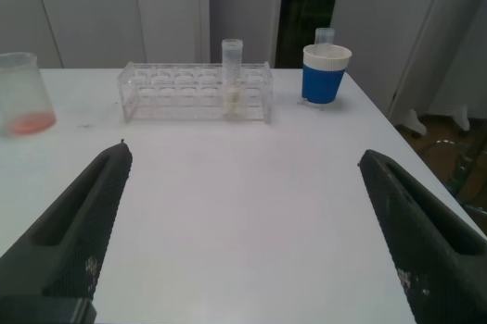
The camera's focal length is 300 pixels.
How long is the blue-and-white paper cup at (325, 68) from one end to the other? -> Approx. 10 centimetres
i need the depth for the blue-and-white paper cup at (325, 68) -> Approx. 48 centimetres
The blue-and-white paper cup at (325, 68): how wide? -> Approx. 6 centimetres
